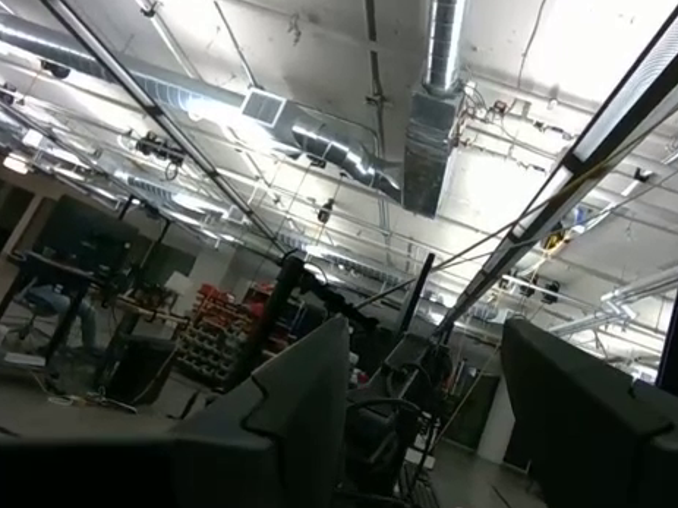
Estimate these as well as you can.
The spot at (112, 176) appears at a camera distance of 529.8 centimeters.
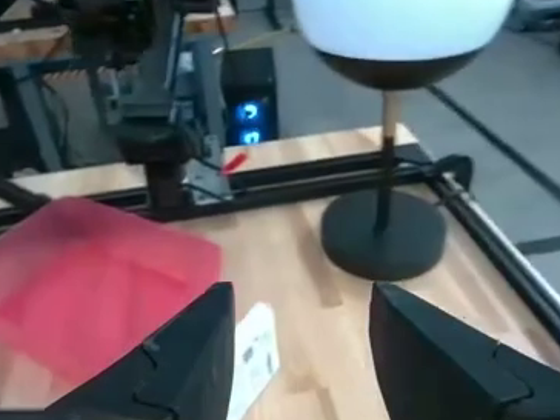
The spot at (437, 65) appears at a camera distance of 44.3 centimeters.
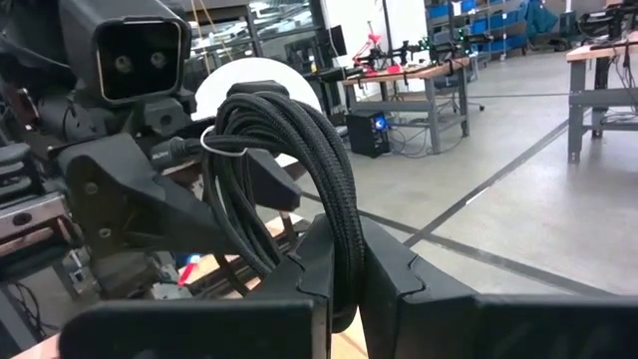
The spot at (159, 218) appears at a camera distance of 14.3 centimeters.
